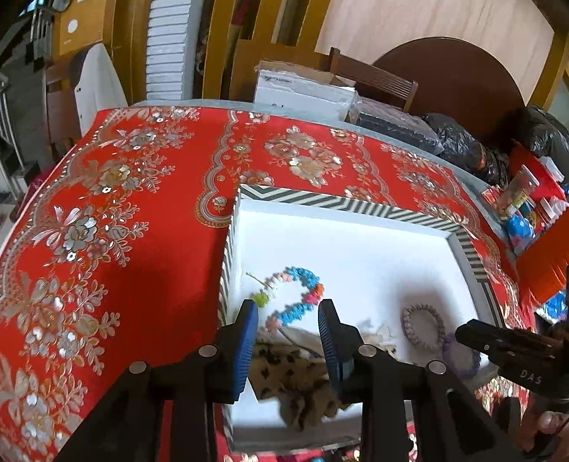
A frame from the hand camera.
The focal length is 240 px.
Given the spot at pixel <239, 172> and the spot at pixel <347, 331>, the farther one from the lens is the spot at pixel <239, 172>.
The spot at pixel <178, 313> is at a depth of 17.2 cm.
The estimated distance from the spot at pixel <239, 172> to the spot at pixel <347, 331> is 26.1 cm.
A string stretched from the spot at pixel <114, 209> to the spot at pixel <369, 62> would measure 113.7 cm.
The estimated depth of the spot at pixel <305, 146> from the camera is 39.1 cm.
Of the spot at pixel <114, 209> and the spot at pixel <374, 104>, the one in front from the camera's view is the spot at pixel <114, 209>.
